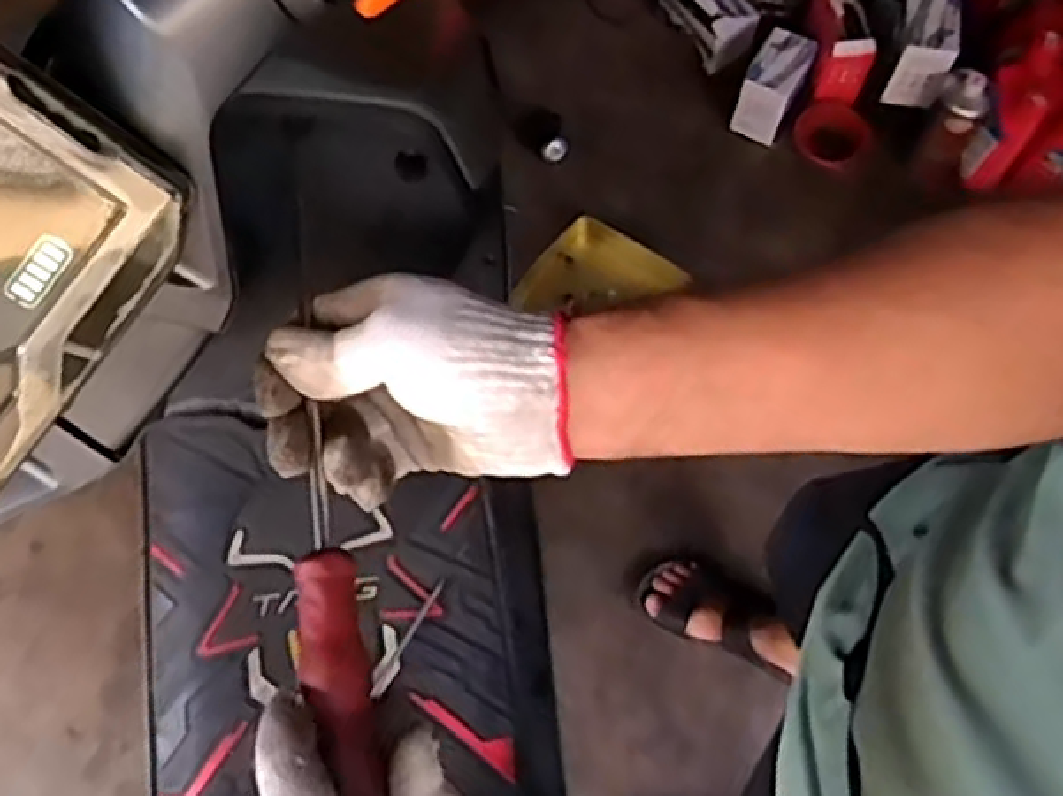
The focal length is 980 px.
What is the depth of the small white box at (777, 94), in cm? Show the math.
Edge pixels: (798, 33), (746, 138)
Real size ≈ 19.6 cm
Apparent size = sqrt((798 - 746)^2 + (138 - 33)^2) = 117 px
Distance from the camera = focal length * real size / apparent size = 980 * 19.6 / 117 = 164.2 cm
